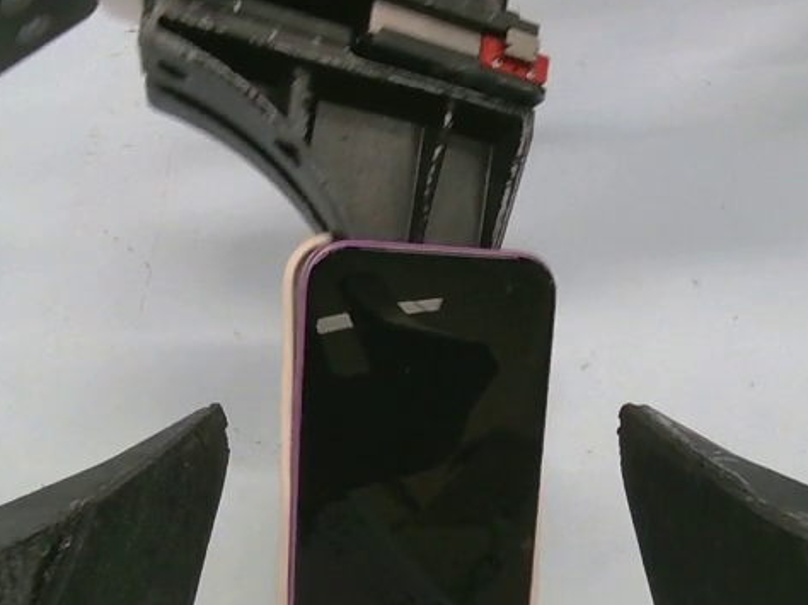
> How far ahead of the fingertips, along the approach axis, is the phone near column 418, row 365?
24 mm
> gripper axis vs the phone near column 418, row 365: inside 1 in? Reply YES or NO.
YES
